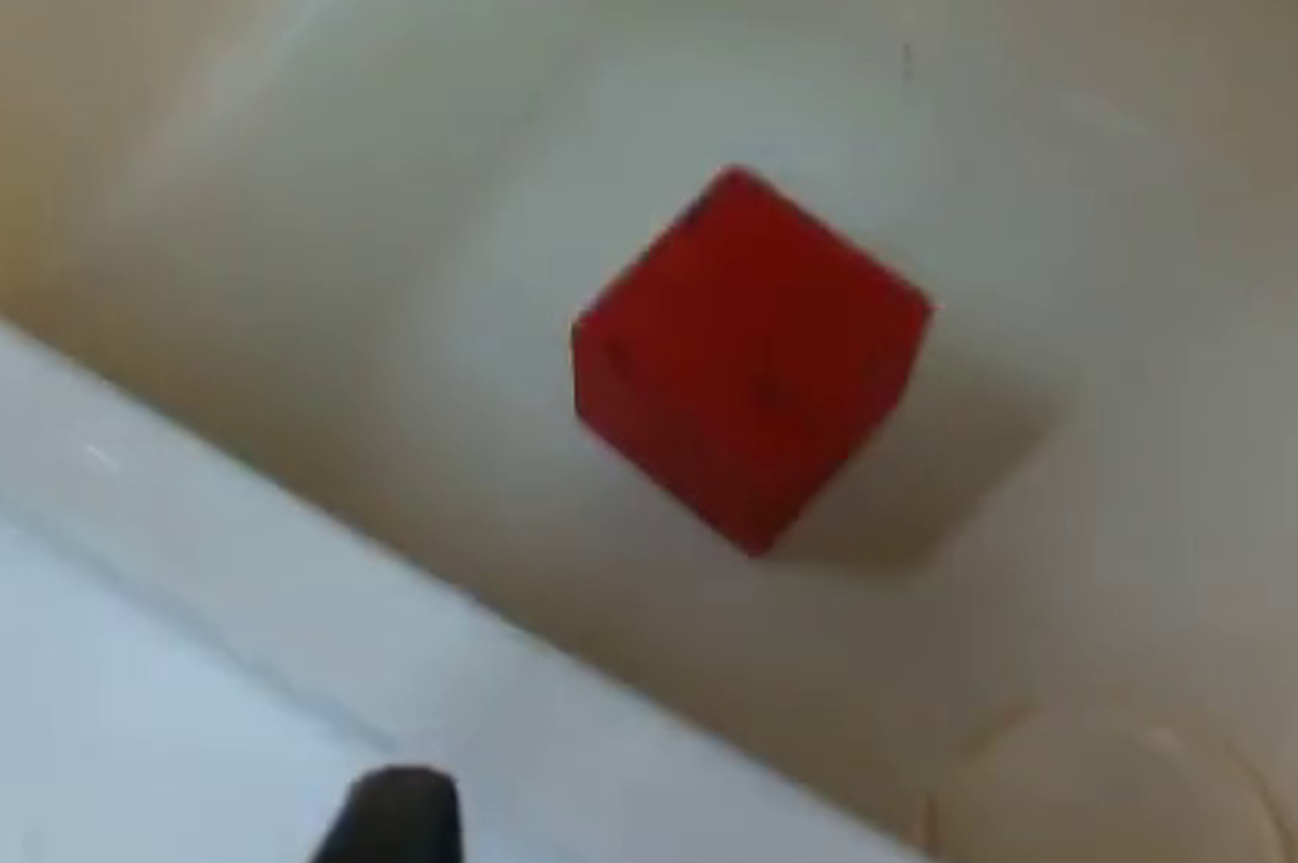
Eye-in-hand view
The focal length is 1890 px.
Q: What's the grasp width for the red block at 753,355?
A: 59 millimeters, roughly.
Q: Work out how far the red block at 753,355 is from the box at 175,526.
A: roughly 136 millimeters
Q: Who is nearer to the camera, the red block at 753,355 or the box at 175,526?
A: The box.
